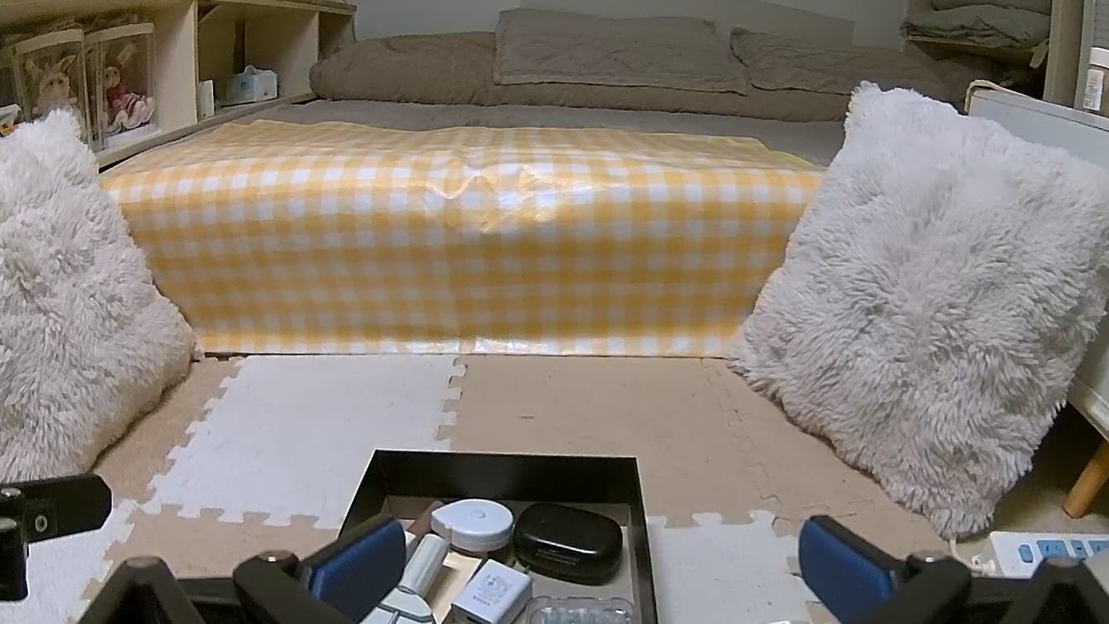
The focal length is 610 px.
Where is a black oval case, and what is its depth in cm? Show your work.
Position in the image: (568, 543)
Endpoints: (511, 532), (622, 554)
Apparent size = √((622 − 511)² + (554 − 532)²) = 113 px
Real size ≈ 8.0 cm
Depth = focal length × real size ÷ apparent size = 610 × 8.0 ÷ 113 = 43.2 cm
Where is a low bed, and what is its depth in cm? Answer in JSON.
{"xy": [463, 226], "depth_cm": 61.8}
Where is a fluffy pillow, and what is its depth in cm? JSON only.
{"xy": [940, 292], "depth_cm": 46.4}
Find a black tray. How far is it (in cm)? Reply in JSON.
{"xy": [504, 469], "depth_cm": 44.6}
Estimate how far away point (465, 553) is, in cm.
41.9
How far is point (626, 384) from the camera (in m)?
0.678
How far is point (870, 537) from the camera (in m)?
0.471
